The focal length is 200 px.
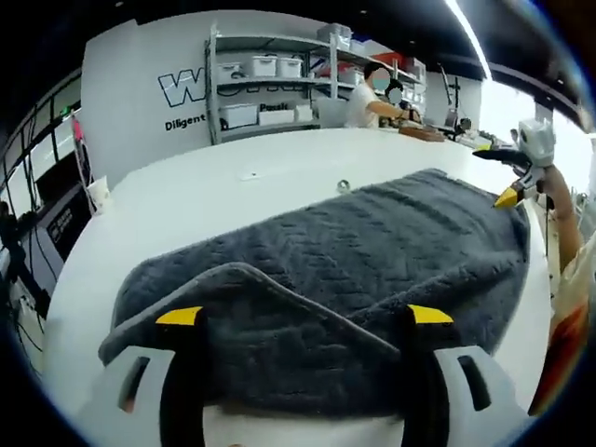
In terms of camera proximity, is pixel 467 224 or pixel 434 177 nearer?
pixel 467 224

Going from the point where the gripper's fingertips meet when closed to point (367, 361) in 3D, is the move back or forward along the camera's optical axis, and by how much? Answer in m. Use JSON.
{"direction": "back", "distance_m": 0.025}

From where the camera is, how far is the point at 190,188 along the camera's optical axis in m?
0.377

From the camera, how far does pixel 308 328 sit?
125 millimetres

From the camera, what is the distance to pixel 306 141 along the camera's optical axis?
2.463ft

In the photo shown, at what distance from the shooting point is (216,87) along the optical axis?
155.6cm

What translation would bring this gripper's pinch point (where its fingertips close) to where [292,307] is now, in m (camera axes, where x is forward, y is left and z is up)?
(0.015, 0.005, -0.013)

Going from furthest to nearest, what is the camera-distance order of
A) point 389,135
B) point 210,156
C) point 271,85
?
point 271,85 → point 389,135 → point 210,156

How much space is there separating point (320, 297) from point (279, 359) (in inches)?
2.41

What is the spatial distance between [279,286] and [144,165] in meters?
2.625

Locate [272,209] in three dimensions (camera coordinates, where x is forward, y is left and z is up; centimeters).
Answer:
(28.3, 4.3, 2.1)

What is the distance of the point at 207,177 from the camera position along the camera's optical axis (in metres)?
0.426

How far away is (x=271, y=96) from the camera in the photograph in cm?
235.2

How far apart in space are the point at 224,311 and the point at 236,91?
2745mm

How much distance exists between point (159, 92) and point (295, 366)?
2753 mm

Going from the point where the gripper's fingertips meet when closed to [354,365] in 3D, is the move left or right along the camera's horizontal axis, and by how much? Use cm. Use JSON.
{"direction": "right", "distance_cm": 3.6}

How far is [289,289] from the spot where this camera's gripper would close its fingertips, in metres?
0.034

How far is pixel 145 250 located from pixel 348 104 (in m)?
1.661

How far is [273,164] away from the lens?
18.59 inches

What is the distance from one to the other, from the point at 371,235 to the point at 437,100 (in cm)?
595.2

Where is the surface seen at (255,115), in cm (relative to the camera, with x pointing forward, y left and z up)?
(204.6, 55.2, 128.4)

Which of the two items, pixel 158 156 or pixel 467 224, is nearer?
pixel 467 224

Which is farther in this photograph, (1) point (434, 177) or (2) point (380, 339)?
(1) point (434, 177)

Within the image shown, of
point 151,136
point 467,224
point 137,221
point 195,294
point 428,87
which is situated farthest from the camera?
point 428,87

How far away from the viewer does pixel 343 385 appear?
0.088 m

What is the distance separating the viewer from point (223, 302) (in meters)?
0.142

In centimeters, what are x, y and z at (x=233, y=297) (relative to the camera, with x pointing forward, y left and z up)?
(14.6, 5.6, -6.0)
